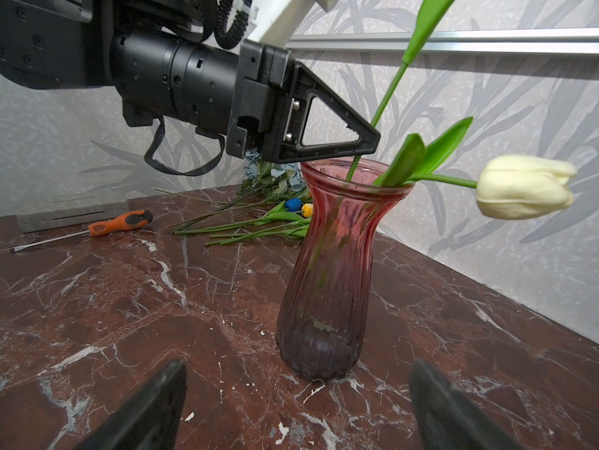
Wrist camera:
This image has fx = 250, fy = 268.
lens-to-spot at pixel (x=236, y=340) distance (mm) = 309
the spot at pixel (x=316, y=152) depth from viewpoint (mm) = 194
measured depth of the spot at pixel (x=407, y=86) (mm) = 577
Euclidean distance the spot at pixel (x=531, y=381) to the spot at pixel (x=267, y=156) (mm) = 422
